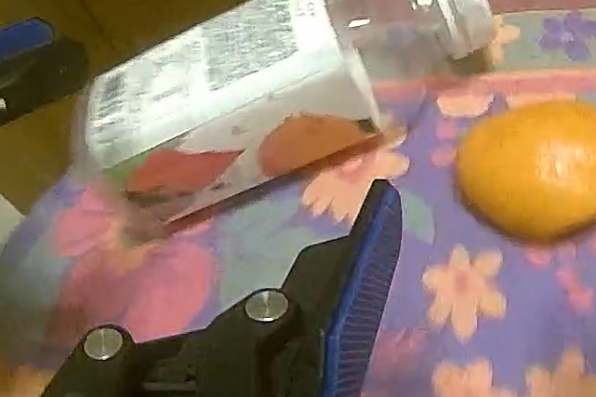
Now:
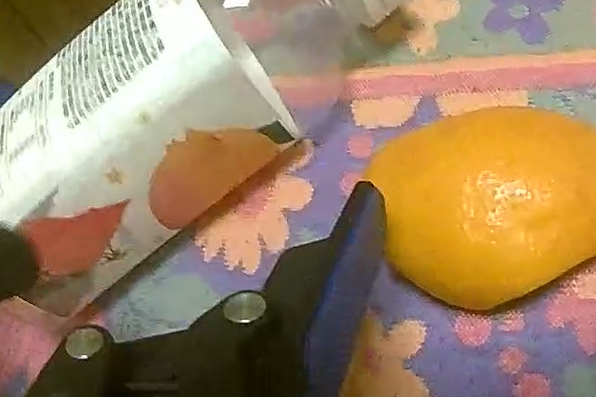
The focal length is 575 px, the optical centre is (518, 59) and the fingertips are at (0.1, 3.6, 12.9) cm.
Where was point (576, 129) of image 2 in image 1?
out of view
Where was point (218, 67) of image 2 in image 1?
[332, 68]
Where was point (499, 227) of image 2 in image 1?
[561, 176]
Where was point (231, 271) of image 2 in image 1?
[316, 217]
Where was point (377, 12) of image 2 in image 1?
[464, 49]
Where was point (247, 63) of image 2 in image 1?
[355, 69]
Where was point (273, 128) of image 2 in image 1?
[365, 122]
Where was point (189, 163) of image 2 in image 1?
[298, 132]
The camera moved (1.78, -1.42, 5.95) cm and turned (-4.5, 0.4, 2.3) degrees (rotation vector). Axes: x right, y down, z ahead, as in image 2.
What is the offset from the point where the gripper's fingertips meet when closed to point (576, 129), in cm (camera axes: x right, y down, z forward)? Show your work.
Same point in image 1: out of view, so can't triangulate
Depth ≈ 14.3 cm
Right of the camera = (x - centre x) × depth / focal length = (576 - 518) × 14.3 / 575 = 1.4 cm
Down from the camera = (y - centre y) × depth / focal length = (129 - 59) × 14.3 / 575 = 1.7 cm
Offset = (right, down, depth) - fingertips = (1.4, 1.7, 14.3) - (0.1, 3.6, 12.9) = (1.3, -1.9, 1.4) cm
Between the fingers? no
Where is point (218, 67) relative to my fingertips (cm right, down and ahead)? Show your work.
Same point in image 1: (332, 68)
Lens distortion: too large to triangulate
Depth ≈ 13.5 cm
Right of the camera ≈ -7.8 cm
Down from the camera ≈ 0.2 cm
Offset = (right, down, depth) - fingertips = (-7.8, 0.2, 13.5) - (0.1, 3.6, 12.9) = (-7.9, -3.4, 0.6) cm
Between the fingers? no
